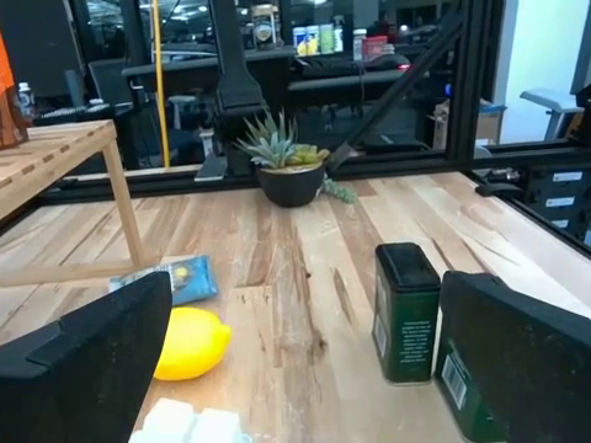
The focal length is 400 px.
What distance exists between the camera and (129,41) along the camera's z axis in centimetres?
112.1

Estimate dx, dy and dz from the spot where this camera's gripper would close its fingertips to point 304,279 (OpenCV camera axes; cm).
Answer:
(0.8, 4.3, 32.4)

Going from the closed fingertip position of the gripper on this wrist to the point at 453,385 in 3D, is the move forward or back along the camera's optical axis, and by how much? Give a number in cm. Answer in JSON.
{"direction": "forward", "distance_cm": 15.7}

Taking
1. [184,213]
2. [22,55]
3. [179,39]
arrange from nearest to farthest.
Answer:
[184,213] → [179,39] → [22,55]

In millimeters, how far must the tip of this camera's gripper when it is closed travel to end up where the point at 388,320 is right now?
185

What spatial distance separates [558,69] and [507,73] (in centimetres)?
27.9

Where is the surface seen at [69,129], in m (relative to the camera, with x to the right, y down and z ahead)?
(-0.215, -0.087, 0.362)

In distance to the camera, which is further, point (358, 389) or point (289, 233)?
point (289, 233)

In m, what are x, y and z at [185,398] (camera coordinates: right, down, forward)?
(-0.084, 0.134, 0.294)

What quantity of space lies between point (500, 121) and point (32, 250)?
307.9 cm

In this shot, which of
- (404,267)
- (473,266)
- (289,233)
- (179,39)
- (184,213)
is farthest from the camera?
(179,39)

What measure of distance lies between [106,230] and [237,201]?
212 millimetres

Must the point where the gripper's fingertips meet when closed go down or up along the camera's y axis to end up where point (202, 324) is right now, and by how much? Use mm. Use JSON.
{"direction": "down", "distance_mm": 58}

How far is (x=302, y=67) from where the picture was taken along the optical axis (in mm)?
1114

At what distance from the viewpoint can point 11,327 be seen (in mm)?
376

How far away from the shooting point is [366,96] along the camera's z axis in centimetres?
109.3

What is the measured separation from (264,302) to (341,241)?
0.505 feet

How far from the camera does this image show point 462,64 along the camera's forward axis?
65.3 centimetres

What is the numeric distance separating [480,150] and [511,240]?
0.996 feet

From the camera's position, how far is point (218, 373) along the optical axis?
0.32m

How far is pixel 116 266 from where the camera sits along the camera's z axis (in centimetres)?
47.9

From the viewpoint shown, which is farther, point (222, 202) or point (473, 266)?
point (222, 202)

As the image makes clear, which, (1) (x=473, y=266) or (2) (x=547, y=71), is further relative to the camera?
(2) (x=547, y=71)

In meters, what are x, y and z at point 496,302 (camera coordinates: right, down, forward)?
(0.043, 0.017, 0.089)

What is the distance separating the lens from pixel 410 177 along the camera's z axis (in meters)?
0.73

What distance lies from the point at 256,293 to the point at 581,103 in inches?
27.63

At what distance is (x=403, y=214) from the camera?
0.58 meters
